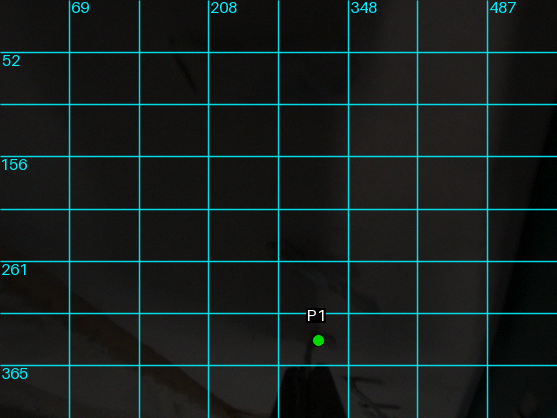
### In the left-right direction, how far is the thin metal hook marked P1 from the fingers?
Right by 0.3 cm

